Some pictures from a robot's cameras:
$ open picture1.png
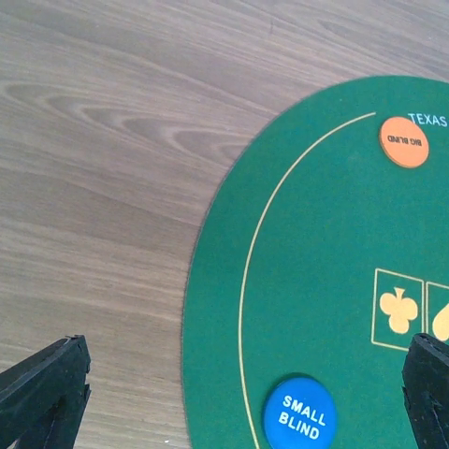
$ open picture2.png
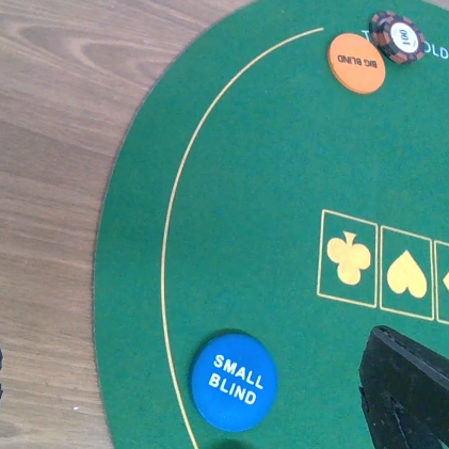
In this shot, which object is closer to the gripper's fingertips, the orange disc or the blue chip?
The blue chip
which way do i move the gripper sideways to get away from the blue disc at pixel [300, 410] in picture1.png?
Left
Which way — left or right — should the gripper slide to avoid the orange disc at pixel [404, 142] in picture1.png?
Left
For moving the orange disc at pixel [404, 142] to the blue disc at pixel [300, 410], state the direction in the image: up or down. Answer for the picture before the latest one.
Down
